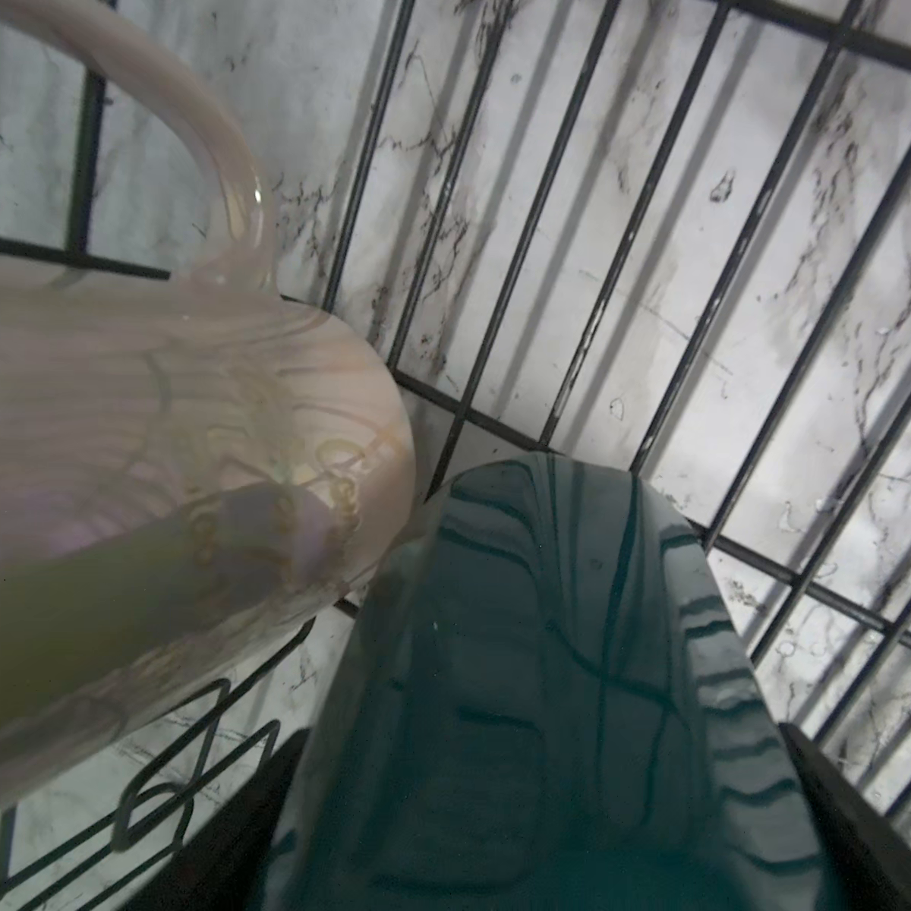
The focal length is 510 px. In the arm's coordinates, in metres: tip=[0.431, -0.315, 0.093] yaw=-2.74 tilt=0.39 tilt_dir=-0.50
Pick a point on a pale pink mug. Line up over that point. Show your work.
Pale pink mug: at (58, 441)
Spot straight below the gripper: (582, 588)
Gap right in the picture ~ -0.058 m
Gap up in the picture ~ 0.057 m
Picture right, in the arm's axes = (cos(yaw), sin(yaw)) = (cos(-2.74), sin(-2.74)) = (-0.920, -0.391)
Picture up, in the arm's axes = (-sin(yaw), cos(yaw)) = (0.391, -0.920)
Move = gap right * picture right + gap up * picture up = -0.058 * (-0.920, -0.391) + 0.057 * (0.391, -0.920) = (0.076, -0.030) m
New position = tip + move = (0.431, -0.315) + (0.076, -0.030) = (0.507, -0.345) m
Distance to move = sqrt(0.076**2 + (-0.030)**2) = 0.082 m
Lined up already (within 0.02 m)? 0.082 >= 0.02, so no
